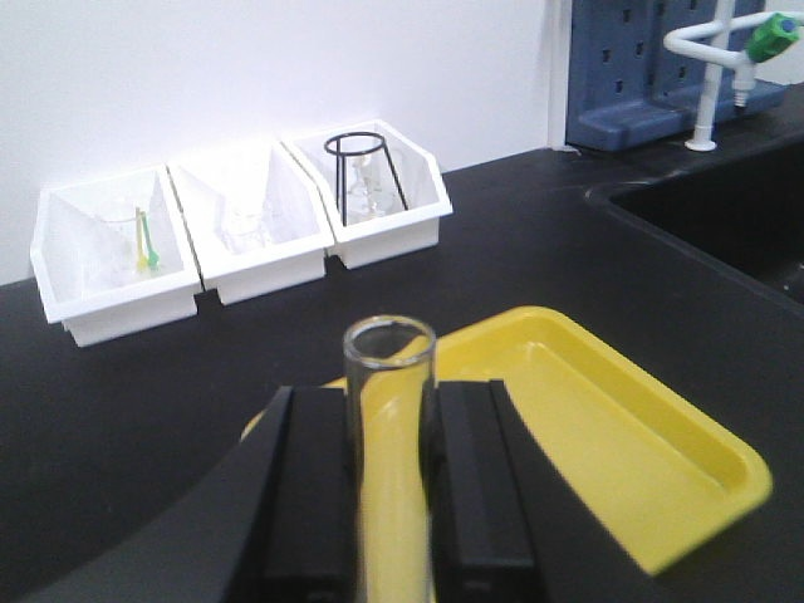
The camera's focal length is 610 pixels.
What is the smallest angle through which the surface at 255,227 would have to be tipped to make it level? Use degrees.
14°
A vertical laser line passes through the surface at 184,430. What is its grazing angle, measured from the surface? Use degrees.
90°
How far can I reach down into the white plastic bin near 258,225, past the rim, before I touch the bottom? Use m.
0.103 m
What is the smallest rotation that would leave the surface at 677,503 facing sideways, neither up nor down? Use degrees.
88°
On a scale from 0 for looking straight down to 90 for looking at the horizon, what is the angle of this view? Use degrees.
55°
